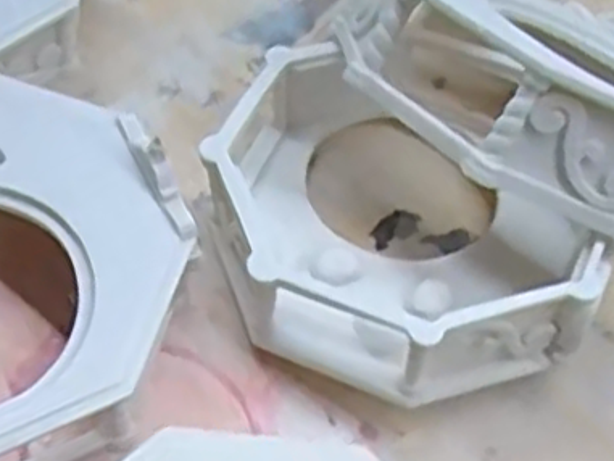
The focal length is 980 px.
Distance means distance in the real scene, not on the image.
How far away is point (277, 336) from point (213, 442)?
5.6 cm

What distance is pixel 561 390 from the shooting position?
1.011ft

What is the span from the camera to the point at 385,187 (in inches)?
13.32

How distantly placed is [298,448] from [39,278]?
5.07 inches

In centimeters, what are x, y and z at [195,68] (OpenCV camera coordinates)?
(-4.1, -5.9, 35.5)

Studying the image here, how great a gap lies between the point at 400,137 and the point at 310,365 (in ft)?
0.319

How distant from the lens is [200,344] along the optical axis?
296mm

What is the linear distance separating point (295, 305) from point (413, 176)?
7.7cm

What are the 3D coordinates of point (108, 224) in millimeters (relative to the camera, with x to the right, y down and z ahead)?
(-56, -1, 273)

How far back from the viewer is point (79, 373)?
0.245 metres

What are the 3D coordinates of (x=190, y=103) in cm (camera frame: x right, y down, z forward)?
(-4.2, -4.5, 34.8)

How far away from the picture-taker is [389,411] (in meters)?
0.295

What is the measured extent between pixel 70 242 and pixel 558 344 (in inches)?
5.47

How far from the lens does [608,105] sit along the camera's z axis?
0.854ft

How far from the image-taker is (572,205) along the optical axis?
0.272m

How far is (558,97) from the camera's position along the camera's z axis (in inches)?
10.11

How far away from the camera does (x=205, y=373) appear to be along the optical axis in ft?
0.962

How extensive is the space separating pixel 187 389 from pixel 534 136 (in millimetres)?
121
